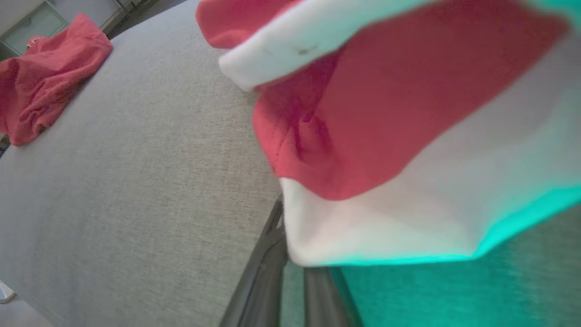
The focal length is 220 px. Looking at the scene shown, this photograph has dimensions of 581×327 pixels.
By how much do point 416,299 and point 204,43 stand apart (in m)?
0.237

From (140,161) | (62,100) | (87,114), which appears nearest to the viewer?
(140,161)

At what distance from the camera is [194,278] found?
109mm

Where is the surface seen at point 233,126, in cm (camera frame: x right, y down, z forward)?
(-3.4, -3.3, 13.5)

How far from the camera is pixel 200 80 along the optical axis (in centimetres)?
17.0

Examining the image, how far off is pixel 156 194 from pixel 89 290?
77mm

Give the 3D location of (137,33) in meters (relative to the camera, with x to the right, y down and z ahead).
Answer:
(-0.230, -0.222, 0.324)

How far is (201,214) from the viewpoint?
0.120 m

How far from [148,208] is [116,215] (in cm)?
3.1

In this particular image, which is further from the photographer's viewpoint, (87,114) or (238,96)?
(87,114)

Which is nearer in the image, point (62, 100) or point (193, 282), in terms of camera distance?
point (193, 282)

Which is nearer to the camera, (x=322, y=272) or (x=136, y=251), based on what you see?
(x=322, y=272)

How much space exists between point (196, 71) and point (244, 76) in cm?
8.8

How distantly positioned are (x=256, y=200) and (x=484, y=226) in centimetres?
9.8

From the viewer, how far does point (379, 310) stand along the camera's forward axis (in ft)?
0.258

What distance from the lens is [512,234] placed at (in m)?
0.086

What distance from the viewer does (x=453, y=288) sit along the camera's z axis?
0.072 metres

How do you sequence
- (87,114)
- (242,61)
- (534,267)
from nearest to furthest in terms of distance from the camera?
(534,267), (242,61), (87,114)

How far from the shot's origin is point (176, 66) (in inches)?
7.77

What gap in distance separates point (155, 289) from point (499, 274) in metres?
0.149

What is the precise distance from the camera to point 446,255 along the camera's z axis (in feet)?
0.292

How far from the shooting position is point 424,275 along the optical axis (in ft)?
0.252

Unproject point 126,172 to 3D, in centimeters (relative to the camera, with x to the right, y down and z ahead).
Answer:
(-11.8, -0.6, 15.9)
